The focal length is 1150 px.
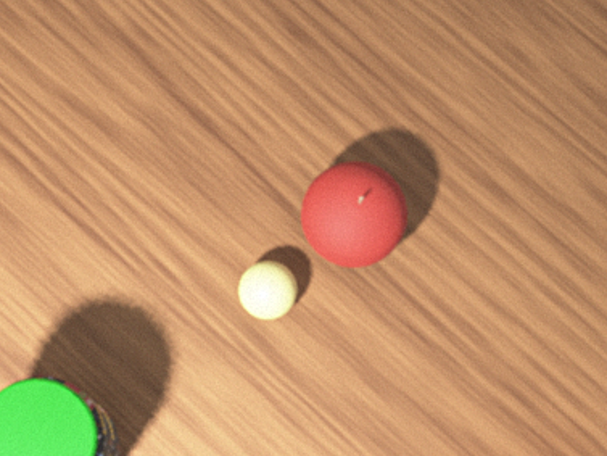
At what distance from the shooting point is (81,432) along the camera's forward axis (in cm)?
70.2

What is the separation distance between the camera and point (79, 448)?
700 mm

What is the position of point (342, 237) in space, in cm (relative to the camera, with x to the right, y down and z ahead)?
(2.7, 0.7, 82.1)

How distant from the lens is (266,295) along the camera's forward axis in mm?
829

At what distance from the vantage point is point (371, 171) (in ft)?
2.734

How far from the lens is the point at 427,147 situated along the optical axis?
0.908 m

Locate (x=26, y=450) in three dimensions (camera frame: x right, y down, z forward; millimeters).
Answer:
(-170, 136, 697)

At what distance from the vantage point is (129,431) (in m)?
0.840

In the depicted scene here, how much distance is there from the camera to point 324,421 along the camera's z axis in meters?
0.852

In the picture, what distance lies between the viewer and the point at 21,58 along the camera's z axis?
903mm

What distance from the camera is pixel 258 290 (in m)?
0.830
